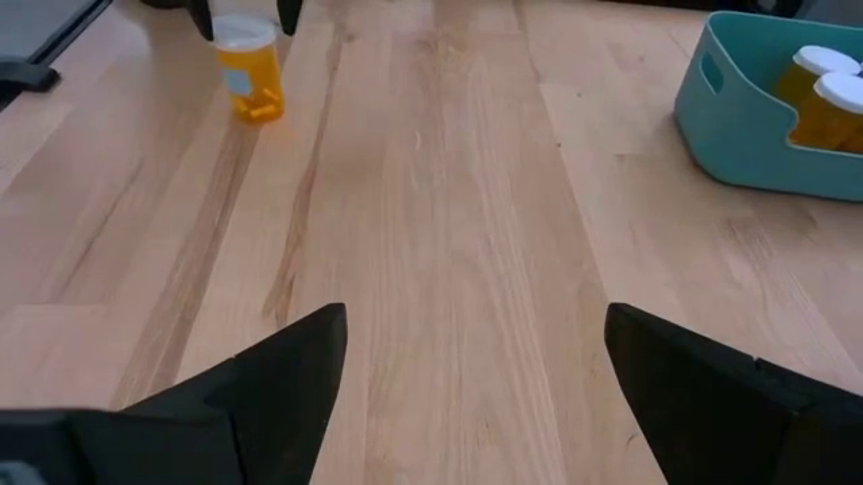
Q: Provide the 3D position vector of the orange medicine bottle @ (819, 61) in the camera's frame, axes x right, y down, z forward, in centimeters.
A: (30.2, -14.4, 34.1)
